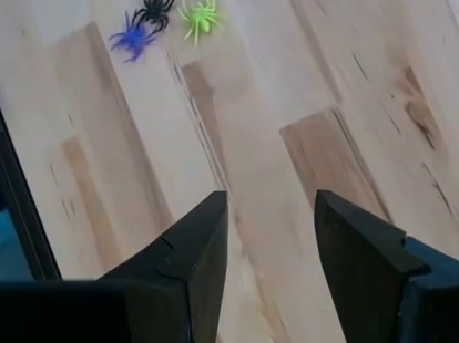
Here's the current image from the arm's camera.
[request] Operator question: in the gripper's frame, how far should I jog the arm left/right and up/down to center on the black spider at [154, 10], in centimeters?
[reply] Left 7.0 cm and up 5.5 cm
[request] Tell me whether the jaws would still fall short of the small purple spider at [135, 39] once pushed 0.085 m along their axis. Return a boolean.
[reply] True
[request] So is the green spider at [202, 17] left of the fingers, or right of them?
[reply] Left
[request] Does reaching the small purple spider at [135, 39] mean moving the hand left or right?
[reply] Left
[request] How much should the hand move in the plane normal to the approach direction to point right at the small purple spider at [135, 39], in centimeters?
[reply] Left 8.3 cm and up 3.6 cm
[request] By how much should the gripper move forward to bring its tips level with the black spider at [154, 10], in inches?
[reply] ~6.5 in
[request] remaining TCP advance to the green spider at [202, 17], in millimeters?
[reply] ~155 mm
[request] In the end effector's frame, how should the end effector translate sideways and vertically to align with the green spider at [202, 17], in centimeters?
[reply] Left 3.7 cm and up 5.1 cm
